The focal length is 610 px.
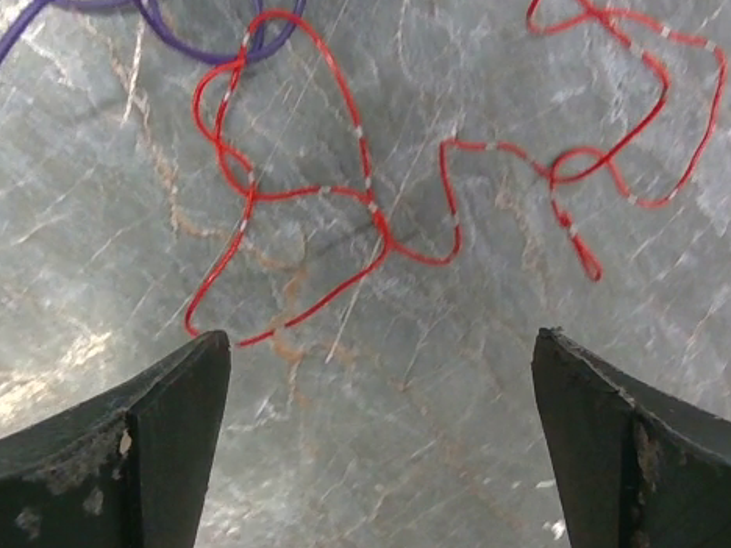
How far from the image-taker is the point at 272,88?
0.165 m

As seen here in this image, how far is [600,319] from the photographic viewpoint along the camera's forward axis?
0.214 metres

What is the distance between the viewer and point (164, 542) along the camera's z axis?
0.108m

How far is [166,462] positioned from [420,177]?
0.110 meters

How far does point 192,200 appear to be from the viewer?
16.8cm

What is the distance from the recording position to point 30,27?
0.147 m

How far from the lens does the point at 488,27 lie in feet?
0.577

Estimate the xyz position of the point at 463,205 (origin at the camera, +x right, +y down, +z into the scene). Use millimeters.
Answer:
(30, -21, 189)

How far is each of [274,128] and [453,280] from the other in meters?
0.073

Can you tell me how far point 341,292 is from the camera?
0.186 metres

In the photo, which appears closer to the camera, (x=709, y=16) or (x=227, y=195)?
(x=227, y=195)

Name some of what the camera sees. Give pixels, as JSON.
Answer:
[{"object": "loose red cable", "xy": [383, 228]}]

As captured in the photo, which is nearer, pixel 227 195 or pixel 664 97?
pixel 227 195

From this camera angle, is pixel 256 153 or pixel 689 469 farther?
pixel 256 153

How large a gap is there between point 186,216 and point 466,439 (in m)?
0.120

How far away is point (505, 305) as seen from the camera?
0.202 meters

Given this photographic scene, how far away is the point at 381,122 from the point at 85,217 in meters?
0.084

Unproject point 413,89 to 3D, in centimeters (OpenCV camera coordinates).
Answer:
(1.4, -5.3, 17.5)
